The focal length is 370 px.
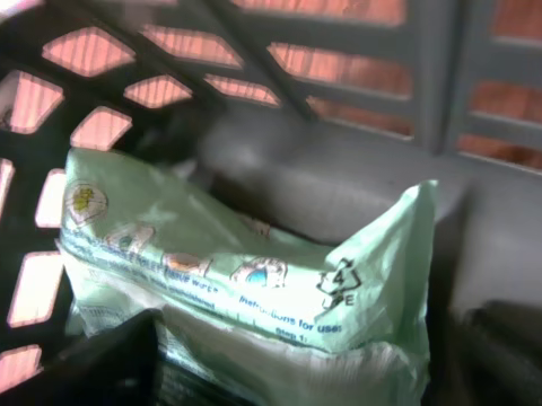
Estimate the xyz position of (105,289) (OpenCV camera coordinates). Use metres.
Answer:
(-0.045, 0.024, 0.106)

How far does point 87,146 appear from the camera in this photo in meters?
0.12

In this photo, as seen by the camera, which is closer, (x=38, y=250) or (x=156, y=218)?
(x=156, y=218)

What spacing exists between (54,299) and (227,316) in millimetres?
87

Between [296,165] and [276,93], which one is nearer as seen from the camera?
[276,93]

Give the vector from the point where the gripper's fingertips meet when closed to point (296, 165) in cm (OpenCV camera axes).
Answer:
(-0.1, -4.6, 2.1)

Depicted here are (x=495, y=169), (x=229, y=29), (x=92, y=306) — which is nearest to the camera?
(x=229, y=29)

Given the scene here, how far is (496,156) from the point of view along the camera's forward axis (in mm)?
82

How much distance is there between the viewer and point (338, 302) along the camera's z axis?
6.8 cm

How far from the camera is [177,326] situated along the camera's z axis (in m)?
0.09

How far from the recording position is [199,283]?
0.08m

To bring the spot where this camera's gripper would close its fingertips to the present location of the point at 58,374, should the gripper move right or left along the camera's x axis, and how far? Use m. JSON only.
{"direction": "left", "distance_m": 0.046}

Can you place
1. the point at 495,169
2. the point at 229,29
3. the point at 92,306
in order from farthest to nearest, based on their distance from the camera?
the point at 92,306
the point at 495,169
the point at 229,29

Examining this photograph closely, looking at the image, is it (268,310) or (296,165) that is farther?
(296,165)

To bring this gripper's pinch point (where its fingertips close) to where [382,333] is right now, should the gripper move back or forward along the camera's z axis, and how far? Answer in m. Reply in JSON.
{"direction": "back", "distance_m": 0.024}

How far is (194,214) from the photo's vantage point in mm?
99

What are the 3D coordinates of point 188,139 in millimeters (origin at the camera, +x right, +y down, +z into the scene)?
(-28, -22, 129)

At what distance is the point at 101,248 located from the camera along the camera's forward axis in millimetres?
96

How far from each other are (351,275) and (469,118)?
37mm

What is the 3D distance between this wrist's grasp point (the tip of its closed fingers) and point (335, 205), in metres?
0.04

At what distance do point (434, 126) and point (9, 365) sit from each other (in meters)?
0.15

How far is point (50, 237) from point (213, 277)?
0.08 meters

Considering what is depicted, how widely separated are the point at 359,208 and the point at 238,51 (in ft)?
0.19

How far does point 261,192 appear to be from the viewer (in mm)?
122

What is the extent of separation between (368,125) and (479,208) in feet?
0.12

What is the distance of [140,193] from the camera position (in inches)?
4.03

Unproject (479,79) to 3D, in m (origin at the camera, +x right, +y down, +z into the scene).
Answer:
(0.031, -0.018, 0.051)
